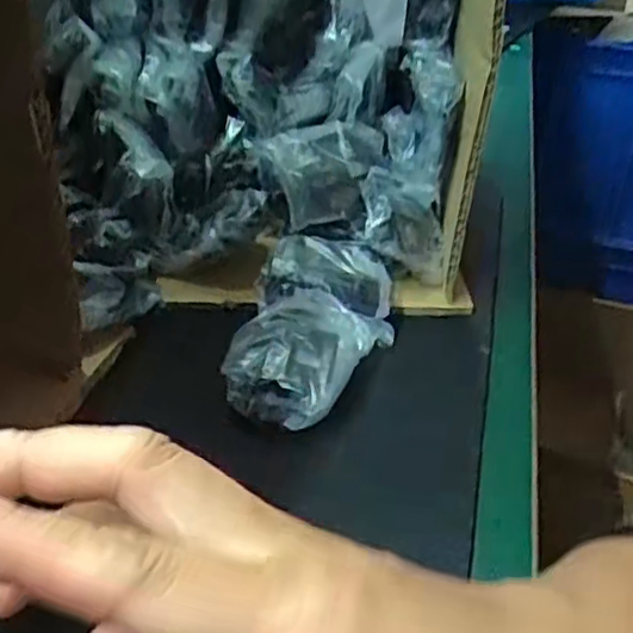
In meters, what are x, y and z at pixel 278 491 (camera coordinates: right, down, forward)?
(-0.020, 0.091, 0.402)

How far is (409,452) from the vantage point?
1.321 ft

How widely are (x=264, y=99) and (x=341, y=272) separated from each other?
5.04 inches

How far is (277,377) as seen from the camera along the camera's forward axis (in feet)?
1.24

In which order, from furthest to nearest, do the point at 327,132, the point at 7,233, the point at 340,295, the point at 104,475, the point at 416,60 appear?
the point at 416,60, the point at 327,132, the point at 340,295, the point at 7,233, the point at 104,475

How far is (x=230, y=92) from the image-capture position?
49.1 centimetres

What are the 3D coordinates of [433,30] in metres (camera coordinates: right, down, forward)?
(0.078, -0.192, 0.528)

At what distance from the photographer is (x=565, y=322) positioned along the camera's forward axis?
117.2cm

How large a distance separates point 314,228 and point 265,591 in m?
0.34

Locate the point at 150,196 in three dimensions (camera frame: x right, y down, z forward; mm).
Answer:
(-98, -71, 461)

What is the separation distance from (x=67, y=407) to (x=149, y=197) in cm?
13.9

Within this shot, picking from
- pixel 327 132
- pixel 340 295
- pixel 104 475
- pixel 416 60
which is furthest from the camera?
pixel 416 60

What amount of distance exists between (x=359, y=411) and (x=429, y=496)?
0.06 metres

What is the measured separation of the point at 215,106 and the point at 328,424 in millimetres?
228

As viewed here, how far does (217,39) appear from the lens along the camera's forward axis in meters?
0.49

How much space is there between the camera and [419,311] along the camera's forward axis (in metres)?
0.48

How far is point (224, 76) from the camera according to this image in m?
0.49

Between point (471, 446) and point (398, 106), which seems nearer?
point (471, 446)

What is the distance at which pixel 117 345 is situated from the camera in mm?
416

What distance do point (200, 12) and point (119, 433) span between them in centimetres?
38.0

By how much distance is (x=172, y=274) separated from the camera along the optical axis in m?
0.48

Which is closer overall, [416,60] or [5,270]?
[5,270]

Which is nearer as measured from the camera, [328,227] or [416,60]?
[328,227]
